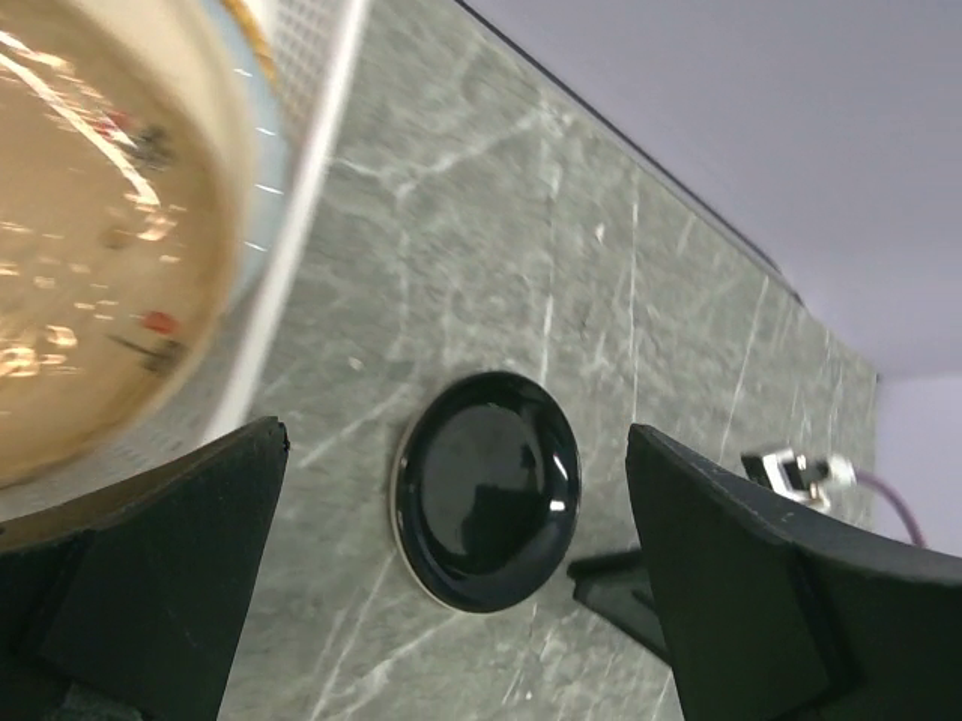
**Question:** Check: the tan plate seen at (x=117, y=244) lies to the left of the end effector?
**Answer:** yes

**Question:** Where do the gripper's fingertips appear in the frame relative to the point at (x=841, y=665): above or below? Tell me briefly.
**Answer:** The gripper's fingertips appear above the point at (x=841, y=665) in the frame.

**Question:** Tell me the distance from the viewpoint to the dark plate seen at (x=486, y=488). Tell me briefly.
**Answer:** I'd say 385mm.

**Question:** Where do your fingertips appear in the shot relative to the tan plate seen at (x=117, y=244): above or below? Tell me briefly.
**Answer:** In the shot, the fingertips are below the tan plate seen at (x=117, y=244).

